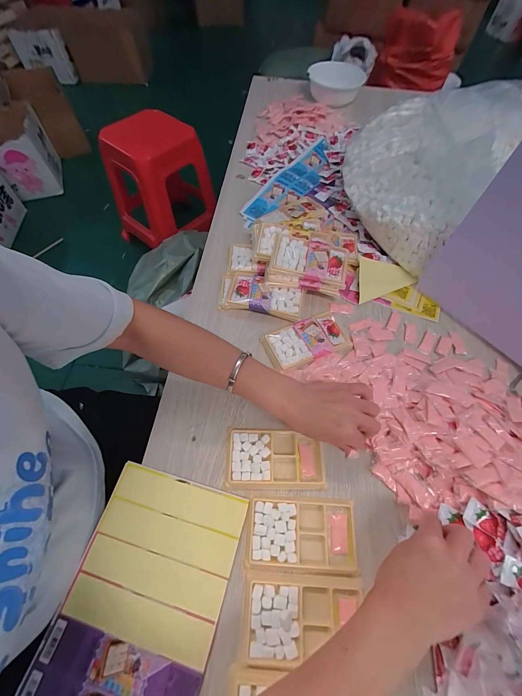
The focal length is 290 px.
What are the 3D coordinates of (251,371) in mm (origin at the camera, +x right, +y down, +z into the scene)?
(-12, 29, 357)

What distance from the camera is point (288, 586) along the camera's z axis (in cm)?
32.8

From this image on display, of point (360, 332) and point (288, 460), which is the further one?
point (360, 332)

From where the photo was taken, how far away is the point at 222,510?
367 mm

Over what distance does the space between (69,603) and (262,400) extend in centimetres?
31.3

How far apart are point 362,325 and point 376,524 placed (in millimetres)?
304

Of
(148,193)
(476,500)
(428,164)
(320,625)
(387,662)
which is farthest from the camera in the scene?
(148,193)

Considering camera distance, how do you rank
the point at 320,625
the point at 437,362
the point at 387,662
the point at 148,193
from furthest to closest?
the point at 148,193 > the point at 437,362 > the point at 320,625 > the point at 387,662

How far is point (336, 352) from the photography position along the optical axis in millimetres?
478

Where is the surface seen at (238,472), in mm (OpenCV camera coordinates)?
(-30, 166, 384)

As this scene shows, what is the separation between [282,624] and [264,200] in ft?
2.383

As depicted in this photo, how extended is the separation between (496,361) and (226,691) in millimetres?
578

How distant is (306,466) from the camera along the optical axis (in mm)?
397

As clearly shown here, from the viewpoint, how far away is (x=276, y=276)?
51.3cm

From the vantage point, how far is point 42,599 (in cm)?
30.8

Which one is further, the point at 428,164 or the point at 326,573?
the point at 428,164

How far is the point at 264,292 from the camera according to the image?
0.508m

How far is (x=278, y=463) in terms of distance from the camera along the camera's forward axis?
396 millimetres

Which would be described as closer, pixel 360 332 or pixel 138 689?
pixel 138 689

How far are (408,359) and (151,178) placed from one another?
3.996 feet

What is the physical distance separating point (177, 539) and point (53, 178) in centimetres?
223.1

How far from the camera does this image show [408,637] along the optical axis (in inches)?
10.16

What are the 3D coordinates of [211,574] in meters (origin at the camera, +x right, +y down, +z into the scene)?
(-0.057, 0.263, 0.336)
